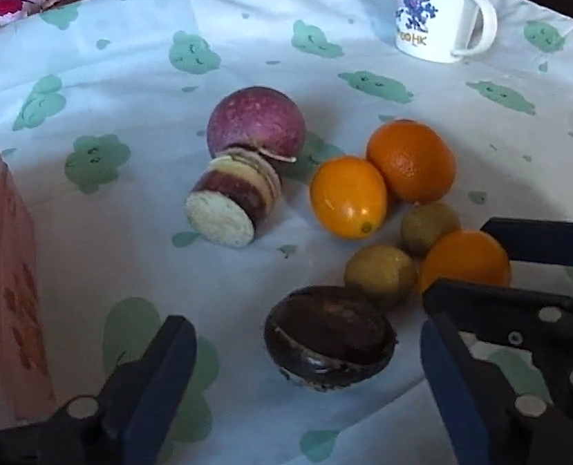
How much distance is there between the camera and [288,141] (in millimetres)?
205

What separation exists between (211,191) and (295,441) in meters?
0.102

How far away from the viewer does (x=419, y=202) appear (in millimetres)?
197

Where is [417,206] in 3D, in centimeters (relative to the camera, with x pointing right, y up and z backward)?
(6.0, 1.1, -18.7)

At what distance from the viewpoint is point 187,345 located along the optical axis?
4.41 inches

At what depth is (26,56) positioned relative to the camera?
30.9cm

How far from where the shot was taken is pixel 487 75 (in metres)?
0.360

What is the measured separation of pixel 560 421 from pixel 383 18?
46.0 cm

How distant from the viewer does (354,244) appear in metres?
0.195

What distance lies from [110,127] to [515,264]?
0.876 feet

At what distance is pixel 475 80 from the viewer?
348 mm

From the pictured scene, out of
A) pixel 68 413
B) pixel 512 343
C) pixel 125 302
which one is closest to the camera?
pixel 68 413

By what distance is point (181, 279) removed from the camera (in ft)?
0.584

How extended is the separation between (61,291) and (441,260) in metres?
0.162

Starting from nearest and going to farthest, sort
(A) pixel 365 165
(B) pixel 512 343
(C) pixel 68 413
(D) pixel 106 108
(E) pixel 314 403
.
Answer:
(C) pixel 68 413, (B) pixel 512 343, (E) pixel 314 403, (A) pixel 365 165, (D) pixel 106 108

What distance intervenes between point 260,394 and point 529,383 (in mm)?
103

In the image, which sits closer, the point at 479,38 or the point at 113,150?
the point at 113,150

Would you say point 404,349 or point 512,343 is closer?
point 512,343

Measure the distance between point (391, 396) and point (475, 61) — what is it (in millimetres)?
379

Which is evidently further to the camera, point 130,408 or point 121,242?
point 121,242

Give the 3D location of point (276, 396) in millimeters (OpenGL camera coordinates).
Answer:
(-4, -57, -140)

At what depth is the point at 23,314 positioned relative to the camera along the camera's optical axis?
5.46 inches

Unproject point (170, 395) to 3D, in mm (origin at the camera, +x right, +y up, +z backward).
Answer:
(-28, -39, -93)
